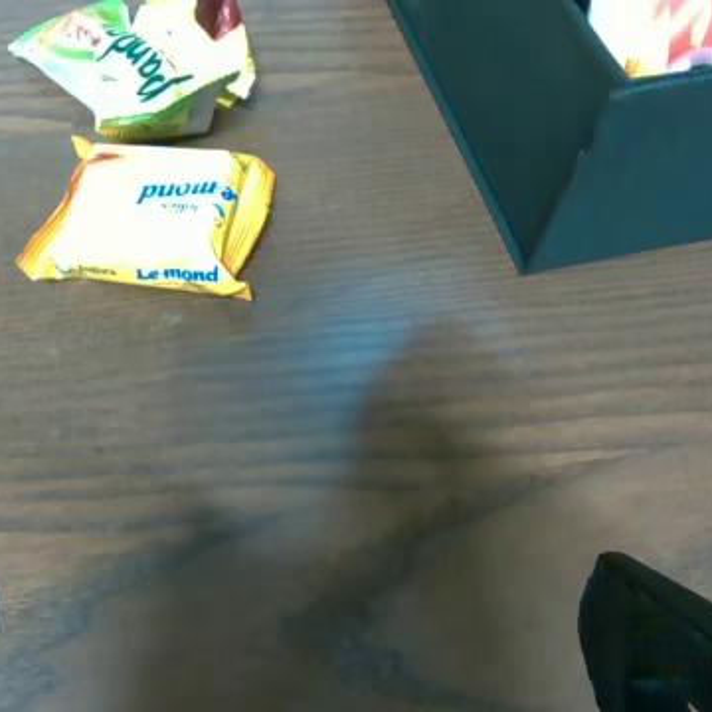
For the quickest grab of the yellow packet near (x=155, y=220), should the gripper parked at the right or left edge of the picture be used?
Left
With y pointing up, when moving the mouse from the green packet near (x=143, y=70) to the yellow packet near (x=155, y=220), is the vertical offset negative or positive?
Negative
Which thirds line would the green packet near (x=143, y=70) have to cross the centre of the frame to reach: right or left?
Right
